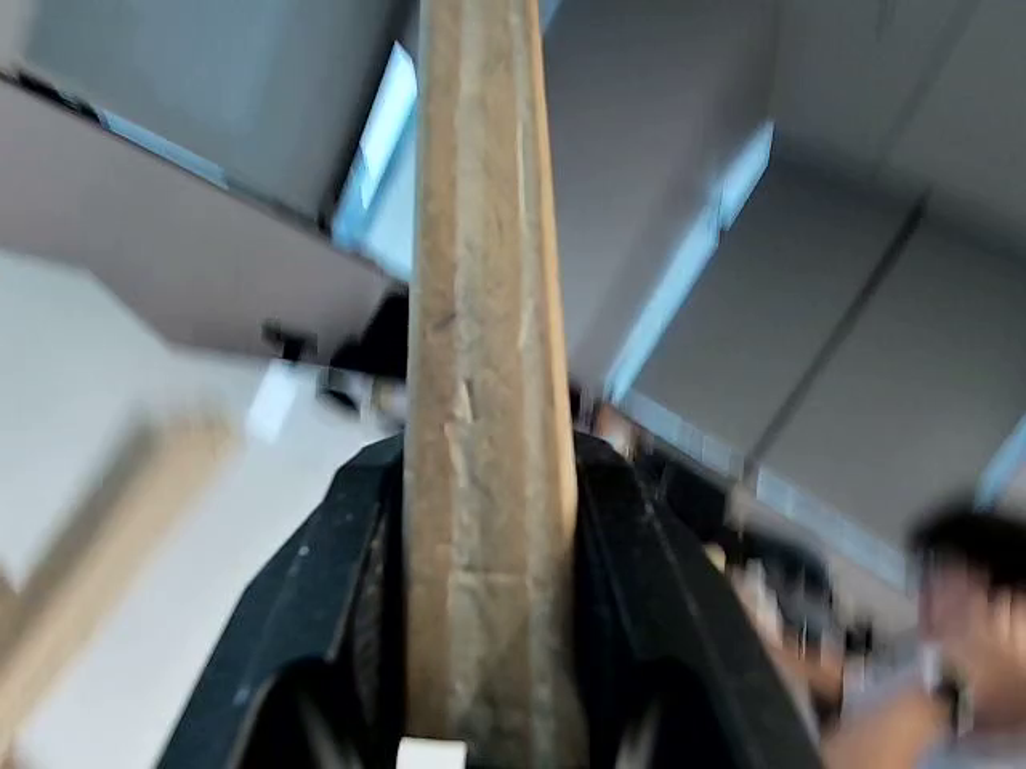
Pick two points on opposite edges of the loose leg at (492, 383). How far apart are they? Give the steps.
Actual span ≈ 2.3 cm
Edges: (409, 385), (566, 383)
Span in pixels = √((566 - 409)² + (385 - 383)²) = 157 px
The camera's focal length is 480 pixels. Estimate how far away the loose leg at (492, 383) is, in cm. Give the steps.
Distance = focal length · actual span / span in pixels = 480 · 2.3 / 157 = 7.0 cm
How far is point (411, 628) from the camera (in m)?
0.06
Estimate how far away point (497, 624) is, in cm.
6.3
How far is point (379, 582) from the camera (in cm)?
6.2
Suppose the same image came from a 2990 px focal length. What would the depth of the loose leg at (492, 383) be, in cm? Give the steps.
Distance = focal length · actual span / span in pixels = 2990 · 2.3 / 157 = 43.8 cm
